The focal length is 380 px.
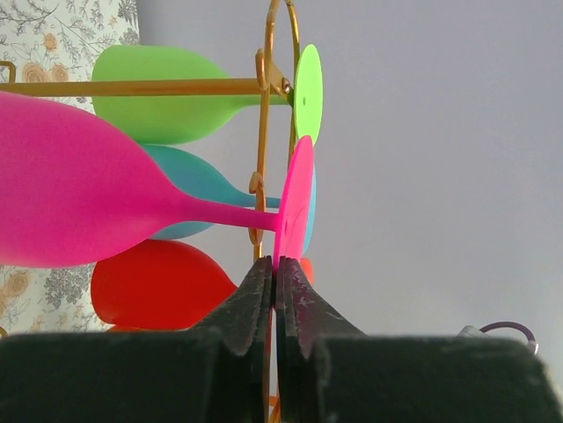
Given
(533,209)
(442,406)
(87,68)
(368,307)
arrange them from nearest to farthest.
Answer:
(442,406)
(87,68)
(533,209)
(368,307)

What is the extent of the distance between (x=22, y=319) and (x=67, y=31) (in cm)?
36.8

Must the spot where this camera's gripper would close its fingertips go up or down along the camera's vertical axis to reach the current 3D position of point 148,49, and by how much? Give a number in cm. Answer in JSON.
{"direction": "up", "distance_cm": 14.7}

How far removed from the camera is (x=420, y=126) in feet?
2.114

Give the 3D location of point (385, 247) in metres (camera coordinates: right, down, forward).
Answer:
(0.199, 0.068, 0.719)

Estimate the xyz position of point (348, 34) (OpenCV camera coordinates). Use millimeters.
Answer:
(111, -290, 622)

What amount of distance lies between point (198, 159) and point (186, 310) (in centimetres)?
12.2

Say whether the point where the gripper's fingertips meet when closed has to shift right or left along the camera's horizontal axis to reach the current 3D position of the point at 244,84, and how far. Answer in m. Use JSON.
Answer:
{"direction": "left", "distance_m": 0.022}

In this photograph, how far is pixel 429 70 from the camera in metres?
0.616

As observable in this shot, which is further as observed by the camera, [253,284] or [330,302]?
[330,302]

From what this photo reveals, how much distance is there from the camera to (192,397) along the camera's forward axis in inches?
1.18

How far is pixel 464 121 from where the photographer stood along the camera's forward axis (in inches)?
24.76

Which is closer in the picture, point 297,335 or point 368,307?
point 297,335

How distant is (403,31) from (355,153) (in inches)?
8.25

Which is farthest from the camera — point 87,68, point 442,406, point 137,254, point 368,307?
point 368,307

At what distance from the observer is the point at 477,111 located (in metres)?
0.621

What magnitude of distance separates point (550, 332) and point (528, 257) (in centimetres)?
16.5

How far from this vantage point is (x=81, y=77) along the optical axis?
52.3cm

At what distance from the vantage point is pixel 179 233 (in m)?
0.310

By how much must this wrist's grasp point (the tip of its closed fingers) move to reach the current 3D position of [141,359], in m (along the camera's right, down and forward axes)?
(-0.011, -0.008, -0.118)

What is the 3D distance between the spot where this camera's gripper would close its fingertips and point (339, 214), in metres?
0.580

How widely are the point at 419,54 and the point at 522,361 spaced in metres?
0.671

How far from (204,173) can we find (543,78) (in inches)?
23.03

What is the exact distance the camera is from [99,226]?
15.5 cm

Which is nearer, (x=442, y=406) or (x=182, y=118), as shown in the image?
(x=442, y=406)

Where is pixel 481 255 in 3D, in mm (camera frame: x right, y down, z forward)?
(368, 80, 688)

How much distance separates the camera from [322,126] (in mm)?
674
